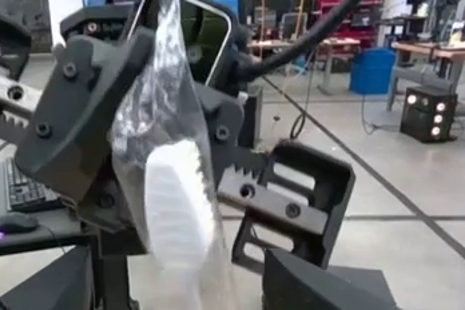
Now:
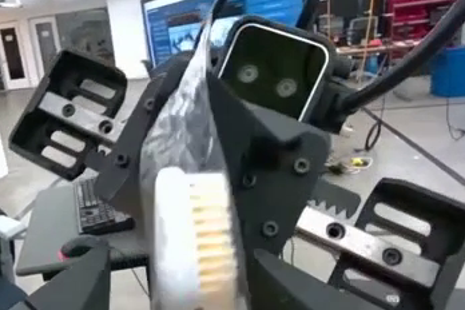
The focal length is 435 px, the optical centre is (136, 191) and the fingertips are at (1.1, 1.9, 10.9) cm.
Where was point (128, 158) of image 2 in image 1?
[51, 128]
